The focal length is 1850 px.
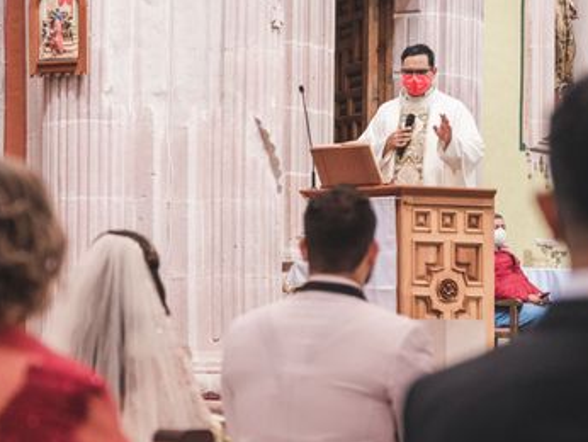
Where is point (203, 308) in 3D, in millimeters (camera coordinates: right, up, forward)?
(-574, -553, 11677)

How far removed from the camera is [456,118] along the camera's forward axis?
11450 millimetres

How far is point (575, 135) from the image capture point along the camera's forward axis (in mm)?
2701

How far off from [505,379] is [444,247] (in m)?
7.20

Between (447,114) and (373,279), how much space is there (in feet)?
6.22

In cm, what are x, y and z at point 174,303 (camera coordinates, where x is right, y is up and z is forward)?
(-76, -52, 1166)

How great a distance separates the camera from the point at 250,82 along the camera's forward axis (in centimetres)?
1174

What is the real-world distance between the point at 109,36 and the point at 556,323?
9083mm

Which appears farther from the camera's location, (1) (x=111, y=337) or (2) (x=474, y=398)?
(1) (x=111, y=337)

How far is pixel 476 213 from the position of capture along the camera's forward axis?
996 centimetres

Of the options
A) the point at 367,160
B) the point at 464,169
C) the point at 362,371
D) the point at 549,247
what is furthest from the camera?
the point at 549,247

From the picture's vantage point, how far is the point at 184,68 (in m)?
11.7

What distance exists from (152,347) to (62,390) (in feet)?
7.43

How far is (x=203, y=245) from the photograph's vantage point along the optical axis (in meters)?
11.7

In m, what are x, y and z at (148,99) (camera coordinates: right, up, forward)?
(-0.92, 0.77, 11.66)

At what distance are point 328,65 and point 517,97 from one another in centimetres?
355

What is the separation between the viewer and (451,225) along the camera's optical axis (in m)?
9.86

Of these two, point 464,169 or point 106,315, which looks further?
point 464,169

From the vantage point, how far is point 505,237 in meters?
15.4

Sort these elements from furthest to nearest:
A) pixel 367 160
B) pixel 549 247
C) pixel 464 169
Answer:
pixel 549 247
pixel 464 169
pixel 367 160

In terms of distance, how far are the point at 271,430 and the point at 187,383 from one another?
1.36ft

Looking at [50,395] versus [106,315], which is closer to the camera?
[50,395]

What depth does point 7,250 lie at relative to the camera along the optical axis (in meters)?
3.12
